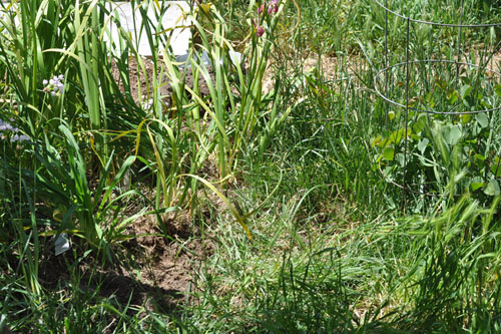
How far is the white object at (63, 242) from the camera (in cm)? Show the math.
Opposite edges: (62, 232), (62, 253)
True size ≈ 7.3 cm
Apparent size = 253 - 232 = 21 px
Focal length ≈ 630 px
Distance = focal length * true size / apparent size = 630 * 7.3 / 21 = 219.0 cm
